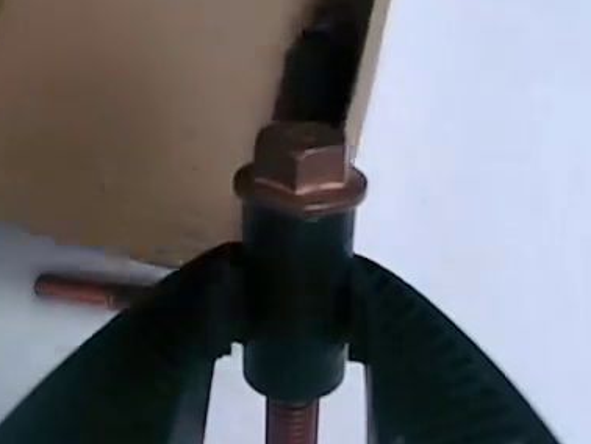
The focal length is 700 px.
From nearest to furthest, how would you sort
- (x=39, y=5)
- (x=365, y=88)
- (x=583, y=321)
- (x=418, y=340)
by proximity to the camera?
(x=418, y=340) → (x=365, y=88) → (x=583, y=321) → (x=39, y=5)

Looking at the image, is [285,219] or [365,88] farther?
[365,88]

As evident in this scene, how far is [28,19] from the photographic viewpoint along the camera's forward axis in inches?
10.67

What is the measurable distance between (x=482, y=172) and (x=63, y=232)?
151mm

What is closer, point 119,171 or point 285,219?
point 285,219

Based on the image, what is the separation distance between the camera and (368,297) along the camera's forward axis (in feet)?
0.397

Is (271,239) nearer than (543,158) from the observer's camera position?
Yes

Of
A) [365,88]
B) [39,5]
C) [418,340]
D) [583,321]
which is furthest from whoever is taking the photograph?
[39,5]

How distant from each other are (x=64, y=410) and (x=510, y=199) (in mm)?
189

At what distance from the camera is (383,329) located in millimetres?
112

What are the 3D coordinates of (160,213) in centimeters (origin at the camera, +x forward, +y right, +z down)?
(25.4, -4.8, -0.3)

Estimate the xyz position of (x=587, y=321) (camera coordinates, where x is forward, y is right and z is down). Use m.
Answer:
(0.237, 0.098, 0.033)

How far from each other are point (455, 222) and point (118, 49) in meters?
0.141

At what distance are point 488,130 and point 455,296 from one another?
6.1 centimetres

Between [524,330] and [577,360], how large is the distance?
0.75 inches

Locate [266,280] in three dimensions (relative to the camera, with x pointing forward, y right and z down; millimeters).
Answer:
(124, -5, 10)

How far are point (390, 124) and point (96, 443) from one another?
188 millimetres

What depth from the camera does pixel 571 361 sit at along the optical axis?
0.235 metres

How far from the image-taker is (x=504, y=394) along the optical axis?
3.76 inches

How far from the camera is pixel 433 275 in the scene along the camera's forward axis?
0.800ft

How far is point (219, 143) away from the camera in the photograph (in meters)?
0.257

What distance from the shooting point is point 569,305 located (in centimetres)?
23.9

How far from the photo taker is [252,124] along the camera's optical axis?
257mm
